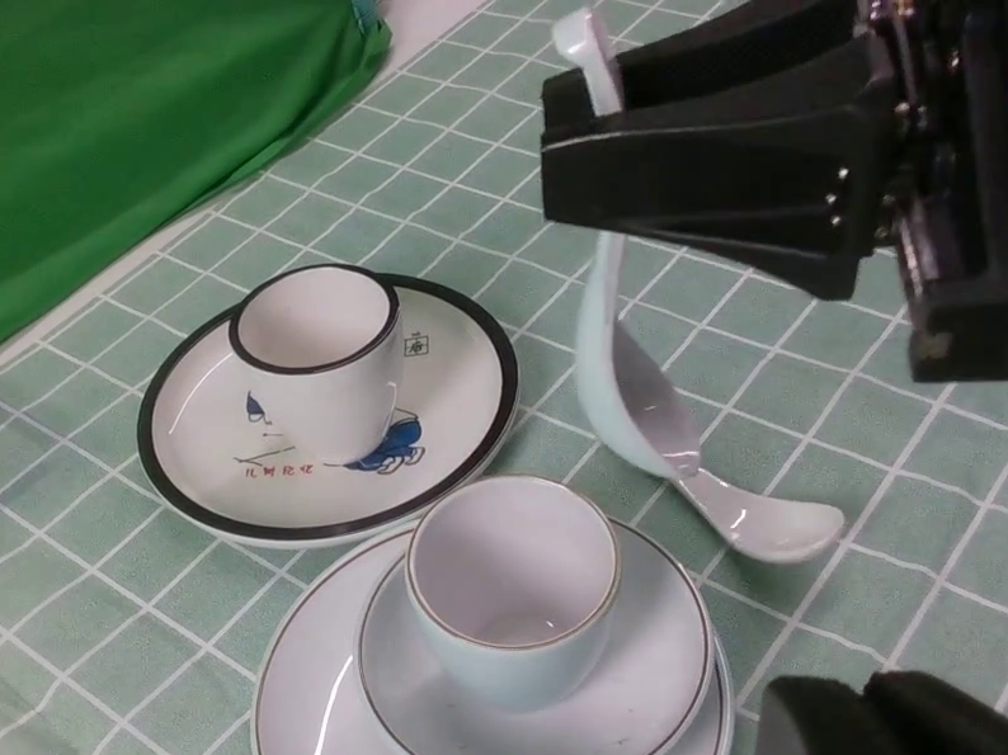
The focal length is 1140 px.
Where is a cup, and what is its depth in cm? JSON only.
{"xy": [510, 553], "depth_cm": 42.2}
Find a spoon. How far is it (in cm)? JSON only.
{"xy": [776, 531], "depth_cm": 47.5}
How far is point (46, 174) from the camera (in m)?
0.660
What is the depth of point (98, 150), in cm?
68.2
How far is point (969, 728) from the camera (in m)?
0.099
